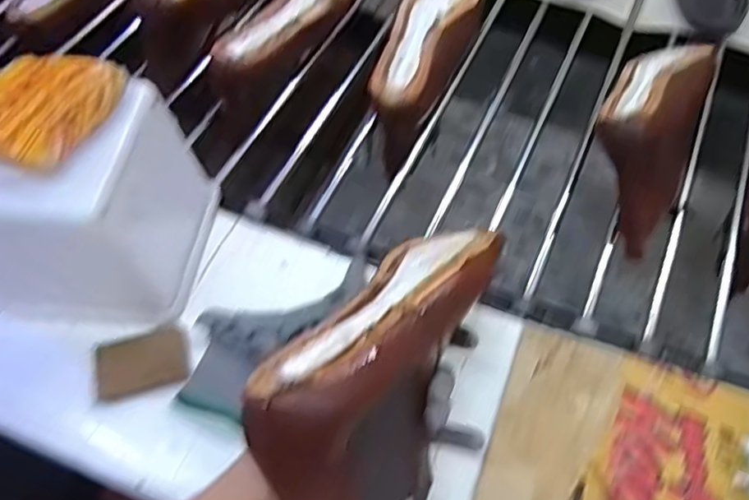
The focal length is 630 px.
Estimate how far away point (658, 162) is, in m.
0.608
